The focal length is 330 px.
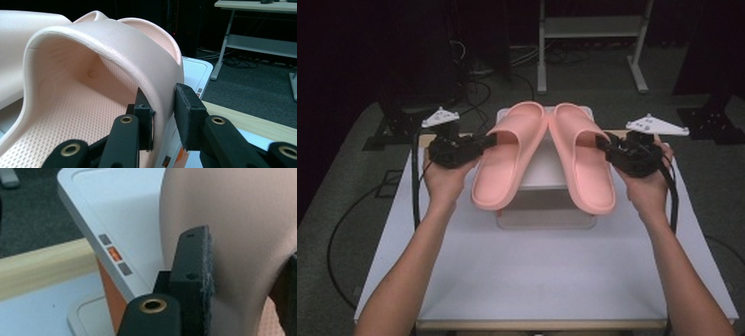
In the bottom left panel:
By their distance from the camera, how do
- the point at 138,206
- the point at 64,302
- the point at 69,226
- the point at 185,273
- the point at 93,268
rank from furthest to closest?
the point at 69,226
the point at 93,268
the point at 64,302
the point at 138,206
the point at 185,273

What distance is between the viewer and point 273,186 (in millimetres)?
86

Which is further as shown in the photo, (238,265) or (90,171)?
(90,171)

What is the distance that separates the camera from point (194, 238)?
92 mm

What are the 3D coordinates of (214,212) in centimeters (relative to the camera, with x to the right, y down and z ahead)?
(2.0, -1.2, 10.0)

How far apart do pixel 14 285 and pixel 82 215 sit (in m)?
0.23

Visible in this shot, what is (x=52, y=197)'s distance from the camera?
1.62m

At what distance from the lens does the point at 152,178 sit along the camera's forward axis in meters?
0.26

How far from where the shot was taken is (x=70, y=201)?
22.9cm

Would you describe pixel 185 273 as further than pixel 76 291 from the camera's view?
No

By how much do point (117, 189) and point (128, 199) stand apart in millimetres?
13

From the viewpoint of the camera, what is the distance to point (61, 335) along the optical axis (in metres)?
0.35

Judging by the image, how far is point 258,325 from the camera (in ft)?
0.27

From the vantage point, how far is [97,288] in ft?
1.29

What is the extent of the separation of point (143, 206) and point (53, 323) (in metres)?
0.19

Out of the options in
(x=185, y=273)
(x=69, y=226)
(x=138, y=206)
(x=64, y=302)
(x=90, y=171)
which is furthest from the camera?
(x=69, y=226)

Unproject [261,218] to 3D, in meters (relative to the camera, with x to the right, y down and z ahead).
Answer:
(0.030, -0.009, 0.083)

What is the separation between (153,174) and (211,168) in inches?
5.93

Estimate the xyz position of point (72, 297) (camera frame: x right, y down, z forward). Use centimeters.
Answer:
(-8.1, 4.9, 38.5)

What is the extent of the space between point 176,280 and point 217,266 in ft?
0.07

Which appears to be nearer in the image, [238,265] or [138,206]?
[238,265]

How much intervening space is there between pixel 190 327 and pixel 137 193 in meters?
0.18

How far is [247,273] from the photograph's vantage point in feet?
0.27
